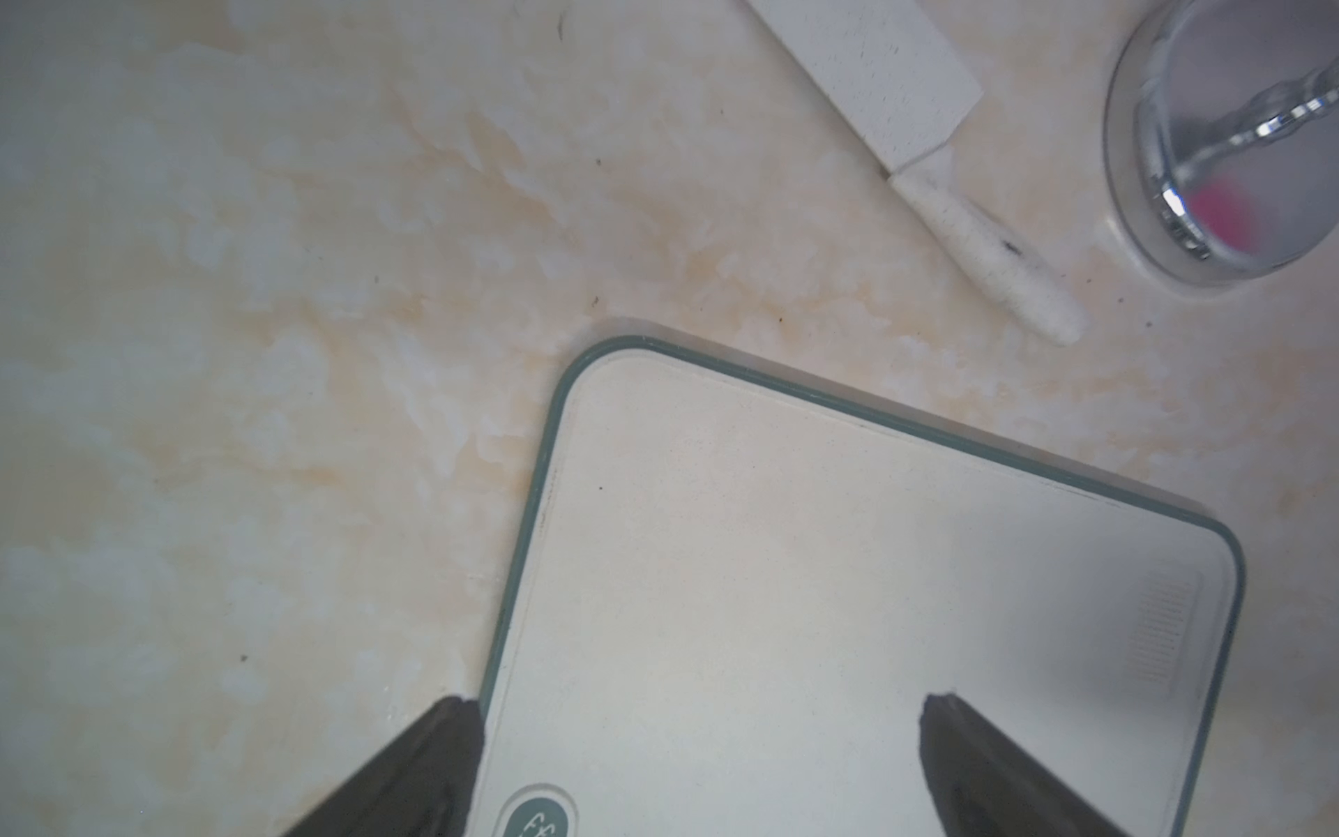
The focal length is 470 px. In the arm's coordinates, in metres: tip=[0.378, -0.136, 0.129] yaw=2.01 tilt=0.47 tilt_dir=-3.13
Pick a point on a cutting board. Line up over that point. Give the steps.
Cutting board: at (788, 562)
Going straight down, the gripper lands at: (622, 535)
Offset right in the image ≈ 0.078 m
Offset up in the image ≈ -0.016 m
Image right, in the arm's axes = (cos(yaw), sin(yaw)) = (cos(2.01), sin(2.01)) = (-0.425, 0.905)
Image up, in the arm's axes = (-sin(yaw), cos(yaw)) = (-0.905, -0.425)
Move = offset right × image right + offset up × image up = 0.078 × (-0.425, 0.905) + (-0.016) × (-0.905, -0.425) = (-0.019, 0.077) m
New position = tip + move = (0.378, -0.136) + (-0.019, 0.077) = (0.359, -0.059) m
Length of the move = √((-0.019)² + 0.077²) = 0.079 m
Lined up to begin with (within 0.02 m)? 0.079 ≥ 0.02, so no
